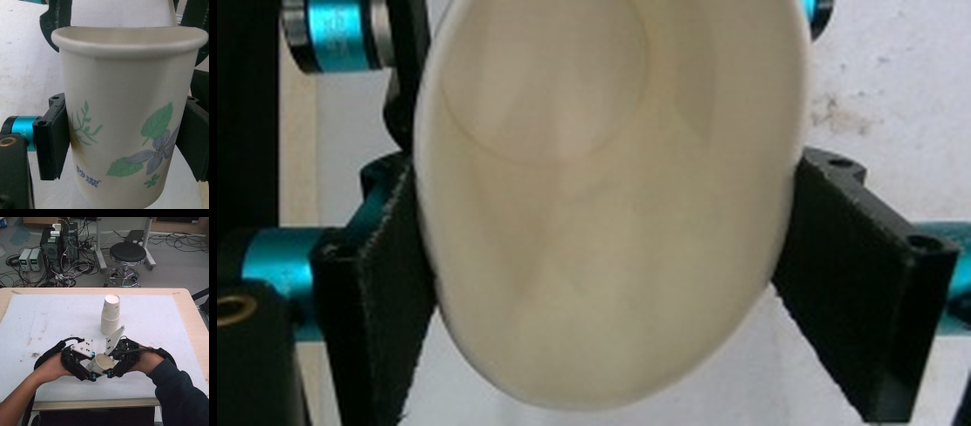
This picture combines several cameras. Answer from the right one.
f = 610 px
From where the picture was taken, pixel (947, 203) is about 21 cm away.
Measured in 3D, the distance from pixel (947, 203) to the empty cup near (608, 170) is 15 cm.
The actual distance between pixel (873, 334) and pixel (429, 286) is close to 6 cm.
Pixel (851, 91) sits 22 cm from the camera.
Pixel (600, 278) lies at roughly 11 cm from the camera.
